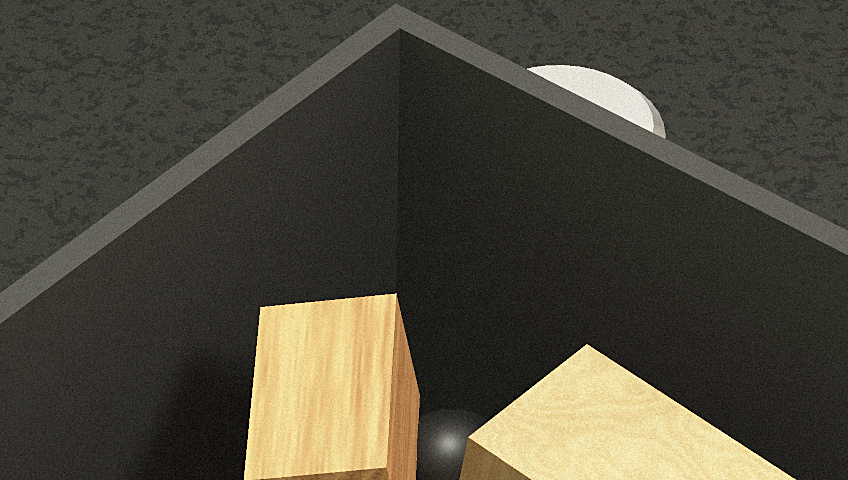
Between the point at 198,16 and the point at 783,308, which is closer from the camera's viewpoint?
the point at 783,308

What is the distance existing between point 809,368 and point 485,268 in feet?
0.407

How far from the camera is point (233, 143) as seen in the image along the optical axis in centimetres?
108.1

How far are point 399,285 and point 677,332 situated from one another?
116 millimetres

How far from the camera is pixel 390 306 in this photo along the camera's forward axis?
1.050 metres

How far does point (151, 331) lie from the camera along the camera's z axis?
42.72 inches

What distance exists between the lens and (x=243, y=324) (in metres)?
1.126

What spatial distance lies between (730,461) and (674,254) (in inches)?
3.62

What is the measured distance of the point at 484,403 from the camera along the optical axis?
1.195 m

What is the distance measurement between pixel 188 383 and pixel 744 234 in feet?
0.580

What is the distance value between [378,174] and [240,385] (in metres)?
0.079

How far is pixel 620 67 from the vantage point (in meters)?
1.387

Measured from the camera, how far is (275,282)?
3.710 ft

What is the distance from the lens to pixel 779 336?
3.558 feet

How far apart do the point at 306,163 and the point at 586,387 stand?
129 millimetres

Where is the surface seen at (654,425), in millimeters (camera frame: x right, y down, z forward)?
(65, 52, 1032)

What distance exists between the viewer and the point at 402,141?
1.152m

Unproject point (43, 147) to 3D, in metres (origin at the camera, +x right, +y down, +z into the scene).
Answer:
(-0.139, -0.034, 1.345)

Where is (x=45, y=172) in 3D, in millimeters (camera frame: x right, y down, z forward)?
(-138, -25, 1335)

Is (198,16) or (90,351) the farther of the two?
(198,16)
